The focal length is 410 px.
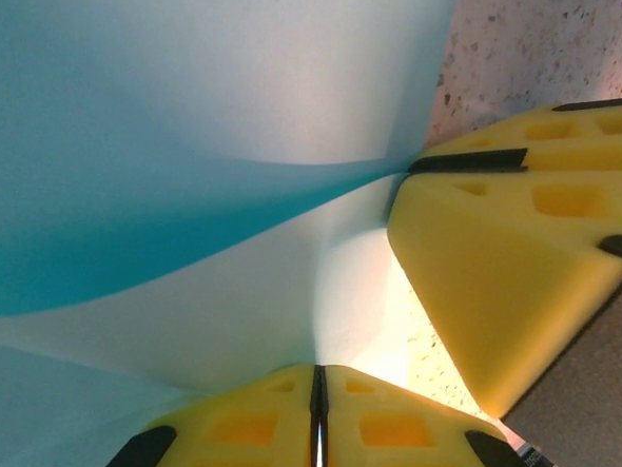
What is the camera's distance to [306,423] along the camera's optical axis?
0.066m

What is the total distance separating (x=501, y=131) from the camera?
0.294 feet

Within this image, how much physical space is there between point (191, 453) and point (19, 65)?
0.172 ft

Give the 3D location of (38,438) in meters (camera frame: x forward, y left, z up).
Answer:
(0.061, 0.041, -0.031)

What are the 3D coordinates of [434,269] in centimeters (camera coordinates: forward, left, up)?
(7.2, -2.2, -0.6)

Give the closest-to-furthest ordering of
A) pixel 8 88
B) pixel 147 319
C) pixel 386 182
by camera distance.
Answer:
pixel 8 88, pixel 147 319, pixel 386 182

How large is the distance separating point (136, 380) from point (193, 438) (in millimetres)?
15

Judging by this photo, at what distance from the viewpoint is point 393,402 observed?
71mm

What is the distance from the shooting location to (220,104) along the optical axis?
5.7 cm

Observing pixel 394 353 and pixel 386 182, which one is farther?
pixel 394 353

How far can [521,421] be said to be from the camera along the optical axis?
65mm

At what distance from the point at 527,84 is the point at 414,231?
2.39 inches

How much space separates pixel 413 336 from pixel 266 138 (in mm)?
84

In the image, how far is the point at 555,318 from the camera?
0.053 meters

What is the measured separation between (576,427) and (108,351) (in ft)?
0.235

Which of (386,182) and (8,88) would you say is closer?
(8,88)

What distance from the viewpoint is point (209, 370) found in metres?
0.077

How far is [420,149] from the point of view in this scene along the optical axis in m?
0.089

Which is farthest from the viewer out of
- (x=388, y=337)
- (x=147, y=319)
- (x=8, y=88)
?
(x=388, y=337)

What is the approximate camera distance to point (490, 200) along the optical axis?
6.4 cm

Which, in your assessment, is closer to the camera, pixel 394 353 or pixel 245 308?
pixel 245 308

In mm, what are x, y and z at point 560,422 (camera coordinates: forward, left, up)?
(62, -38, -29)
